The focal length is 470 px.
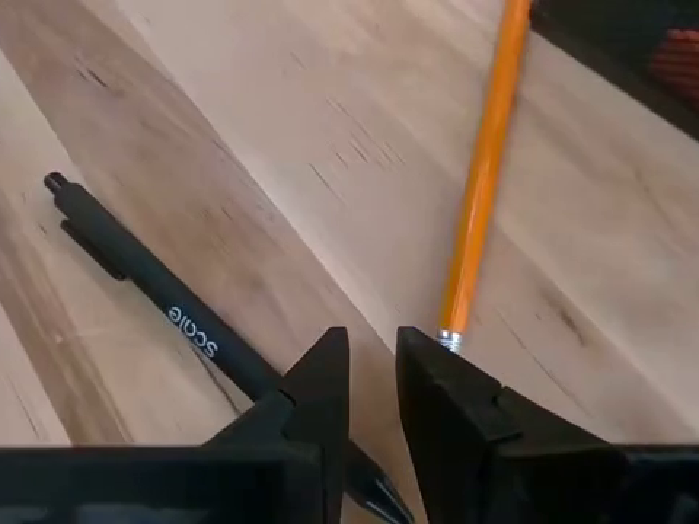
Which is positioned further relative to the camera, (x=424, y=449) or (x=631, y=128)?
(x=631, y=128)

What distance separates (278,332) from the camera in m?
0.128

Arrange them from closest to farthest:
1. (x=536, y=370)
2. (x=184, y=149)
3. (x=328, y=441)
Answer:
(x=328, y=441) → (x=536, y=370) → (x=184, y=149)

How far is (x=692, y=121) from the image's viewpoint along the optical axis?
124mm

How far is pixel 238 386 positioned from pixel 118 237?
56mm

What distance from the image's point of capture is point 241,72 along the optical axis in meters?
0.150

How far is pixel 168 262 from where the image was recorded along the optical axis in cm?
13.8

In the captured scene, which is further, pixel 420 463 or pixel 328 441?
pixel 420 463

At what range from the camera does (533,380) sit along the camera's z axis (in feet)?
0.382

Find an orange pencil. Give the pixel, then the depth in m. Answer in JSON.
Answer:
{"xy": [485, 162], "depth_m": 0.126}

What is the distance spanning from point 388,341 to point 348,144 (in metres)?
0.058

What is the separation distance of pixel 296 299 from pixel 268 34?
8.7 centimetres

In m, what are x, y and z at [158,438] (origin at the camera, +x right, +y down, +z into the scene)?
(-0.052, 0.048, 0.126)

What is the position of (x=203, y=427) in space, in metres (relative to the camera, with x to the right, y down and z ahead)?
(-0.039, 0.044, 0.125)

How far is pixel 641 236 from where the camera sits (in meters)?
0.121

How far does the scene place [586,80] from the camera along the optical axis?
13.3 centimetres

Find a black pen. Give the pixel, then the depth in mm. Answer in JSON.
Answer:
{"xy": [182, 310], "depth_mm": 127}

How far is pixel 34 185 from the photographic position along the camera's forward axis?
0.495 feet

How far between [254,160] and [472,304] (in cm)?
7.5
